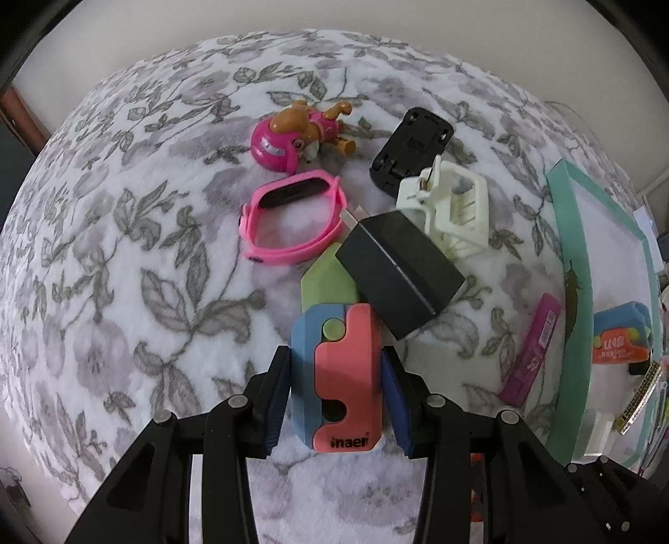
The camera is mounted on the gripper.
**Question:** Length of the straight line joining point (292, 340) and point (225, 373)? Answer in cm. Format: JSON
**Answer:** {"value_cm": 4.9}

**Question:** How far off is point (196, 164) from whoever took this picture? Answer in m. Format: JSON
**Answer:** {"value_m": 0.165}

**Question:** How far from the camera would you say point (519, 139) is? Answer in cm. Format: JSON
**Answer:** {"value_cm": 18.5}

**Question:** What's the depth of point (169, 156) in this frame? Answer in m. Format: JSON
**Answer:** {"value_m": 0.168}

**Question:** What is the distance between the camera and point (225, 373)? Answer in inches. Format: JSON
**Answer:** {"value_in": 5.1}

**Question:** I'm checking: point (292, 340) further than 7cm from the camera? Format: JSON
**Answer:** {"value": true}

